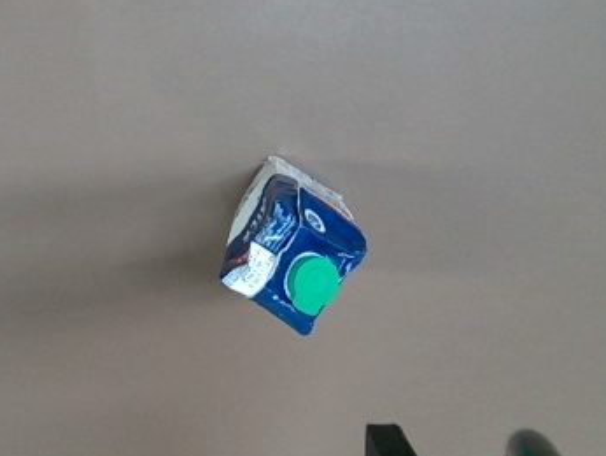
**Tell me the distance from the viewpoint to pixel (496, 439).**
The depth is 68.3 centimetres.

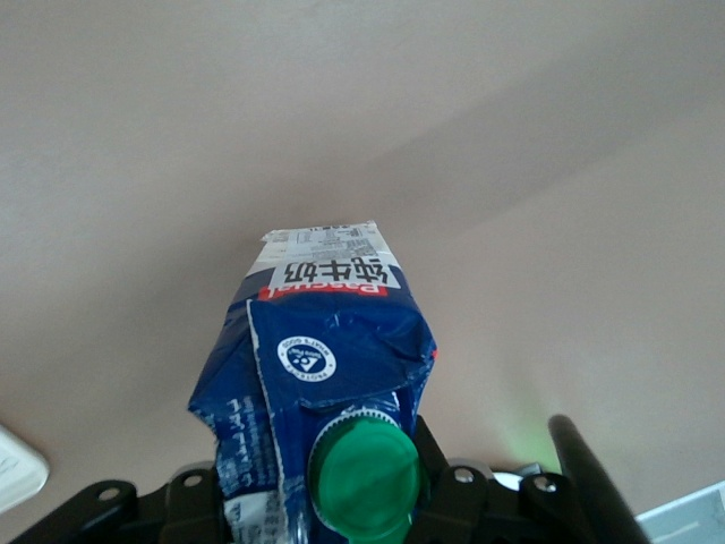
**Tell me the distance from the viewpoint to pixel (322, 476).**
The depth is 11.7 centimetres.

